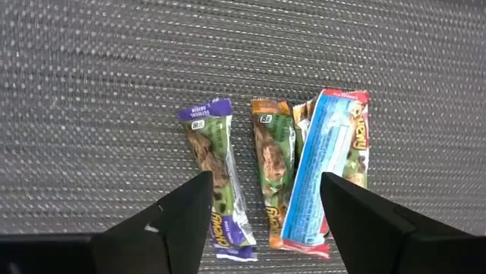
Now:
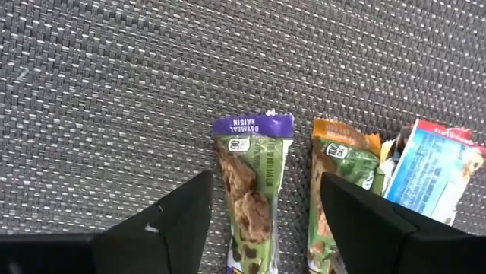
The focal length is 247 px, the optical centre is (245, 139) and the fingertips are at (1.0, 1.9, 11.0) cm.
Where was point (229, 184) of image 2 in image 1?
[196, 153]
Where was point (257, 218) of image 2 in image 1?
[217, 171]
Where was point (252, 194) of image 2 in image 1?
[210, 154]
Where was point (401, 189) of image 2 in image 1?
[313, 137]
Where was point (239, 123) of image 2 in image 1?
[196, 110]
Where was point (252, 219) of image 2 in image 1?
[214, 172]
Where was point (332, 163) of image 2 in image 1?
[263, 127]
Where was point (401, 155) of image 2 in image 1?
[312, 115]
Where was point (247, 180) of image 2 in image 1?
[206, 146]
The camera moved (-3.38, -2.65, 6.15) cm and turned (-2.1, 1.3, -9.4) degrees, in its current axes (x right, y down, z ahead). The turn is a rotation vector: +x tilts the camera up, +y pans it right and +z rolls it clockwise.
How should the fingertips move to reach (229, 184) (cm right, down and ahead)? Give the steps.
Match in image 1: (196, 153)
Lens distortion: small
With the camera's turn undone = (196, 153) rotated by (2.1, -1.3, 9.4) degrees = (189, 135)
Disparity in y = 135 - 184 = -49 px
Pixels from centre = 135 - 139 = -4 px
Depth = (focal length * move down - pixels from centre * move ahead) / disparity = (247 * (-2.65) - (-4) * 6.15) / (-49) = (-654.55 - (-24.6)) / (-49) = -629.95 / (-49) = 12.9 cm
Right of the camera = (x - centre x) * depth / focal length = (229 - 245) * 12.9 / 247 = -0.8 cm
Down from the camera = (y - centre y) * depth / focal length = (184 - 139) * 12.9 / 247 = 2.4 cm
From the fingertips = (right, down, depth) - fingertips = (-0.8, 2.4, 12.9) - (1.0, 1.9, 11.0) = (-1.8, 0.5, 1.9) cm
Between the fingers? no
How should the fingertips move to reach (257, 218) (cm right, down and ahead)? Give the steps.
Match in image 1: (217, 171)
Lens distortion: small
With the camera's turn undone = (217, 171) rotated by (2.1, -1.3, 9.4) degrees = (207, 157)
Disparity in y = 157 - 218 = -61 px
Pixels from centre = 157 - 139 = 18 px
Depth = (focal length * move down - pixels from centre * move ahead) / disparity = (247 * (-2.65) - 18 * 6.15) / (-61) = (-654.55 - 110.7) / (-61) = -765.25 / (-61) = 12.5 cm
Right of the camera = (x - centre x) * depth / focal length = (257 - 245) * 12.5 / 247 = 0.6 cm
Down from the camera = (y - centre y) * depth / focal length = (218 - 139) * 12.5 / 247 = 4.0 cm
From the fingertips = (right, down, depth) - fingertips = (0.6, 4.0, 12.5) - (1.0, 1.9, 11.0) = (-0.4, 2.1, 1.5) cm
Between the fingers? no
